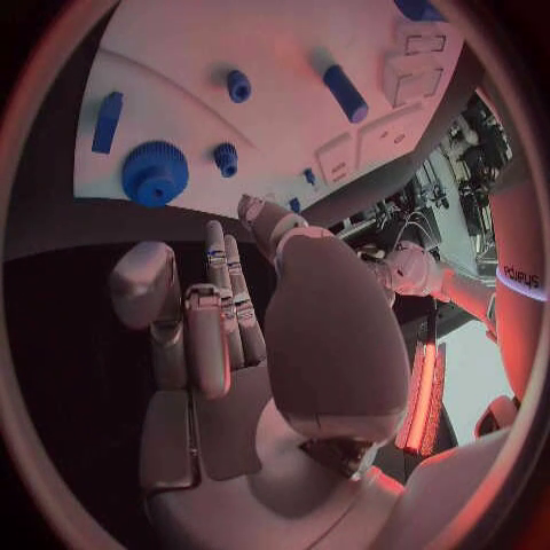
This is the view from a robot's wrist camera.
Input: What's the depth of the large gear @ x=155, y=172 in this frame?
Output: about 0.090m
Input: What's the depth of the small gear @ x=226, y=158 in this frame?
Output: about 0.119m
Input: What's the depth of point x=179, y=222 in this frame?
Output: about 0.208m
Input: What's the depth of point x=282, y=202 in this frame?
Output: about 0.283m
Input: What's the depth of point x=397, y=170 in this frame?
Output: about 0.300m
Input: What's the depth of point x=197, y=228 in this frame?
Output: about 0.250m
